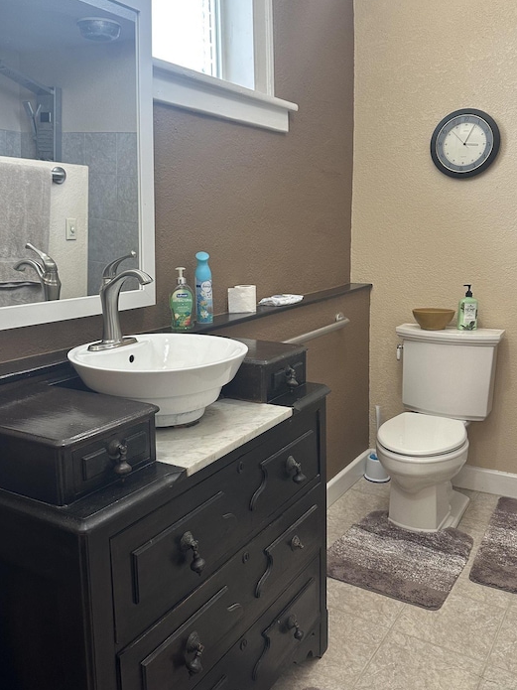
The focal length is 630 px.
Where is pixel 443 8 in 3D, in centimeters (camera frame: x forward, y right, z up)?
(277, 82, 149)

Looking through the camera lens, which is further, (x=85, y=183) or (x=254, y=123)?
(x=254, y=123)

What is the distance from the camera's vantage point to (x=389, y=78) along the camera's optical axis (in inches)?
116

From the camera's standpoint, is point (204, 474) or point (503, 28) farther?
point (503, 28)

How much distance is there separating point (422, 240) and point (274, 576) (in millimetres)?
1907

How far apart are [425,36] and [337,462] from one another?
1.99 meters

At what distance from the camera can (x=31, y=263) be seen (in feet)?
4.82

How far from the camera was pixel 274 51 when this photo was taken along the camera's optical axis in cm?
239

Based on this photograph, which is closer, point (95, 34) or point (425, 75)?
point (95, 34)

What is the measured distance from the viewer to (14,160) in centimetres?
140

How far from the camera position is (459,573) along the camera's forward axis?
237cm

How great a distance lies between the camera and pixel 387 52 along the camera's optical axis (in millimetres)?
2934

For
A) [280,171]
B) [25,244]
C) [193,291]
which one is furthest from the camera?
[280,171]

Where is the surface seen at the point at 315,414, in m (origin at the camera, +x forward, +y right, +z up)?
(1.77, 0.16, -0.19)

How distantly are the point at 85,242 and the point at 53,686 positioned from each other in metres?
1.00

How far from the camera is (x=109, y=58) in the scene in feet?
5.32

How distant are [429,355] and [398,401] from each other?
45 cm

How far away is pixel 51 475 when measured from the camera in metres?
1.05

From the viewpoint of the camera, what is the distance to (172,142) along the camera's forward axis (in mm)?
1930

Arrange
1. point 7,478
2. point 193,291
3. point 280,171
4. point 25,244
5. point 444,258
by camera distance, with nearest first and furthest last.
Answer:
1. point 7,478
2. point 25,244
3. point 193,291
4. point 280,171
5. point 444,258

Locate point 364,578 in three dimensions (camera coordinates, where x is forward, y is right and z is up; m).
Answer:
(2.34, 0.39, -0.85)

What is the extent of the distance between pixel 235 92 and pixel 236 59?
0.93ft

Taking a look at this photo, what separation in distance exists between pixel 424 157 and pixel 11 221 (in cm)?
211
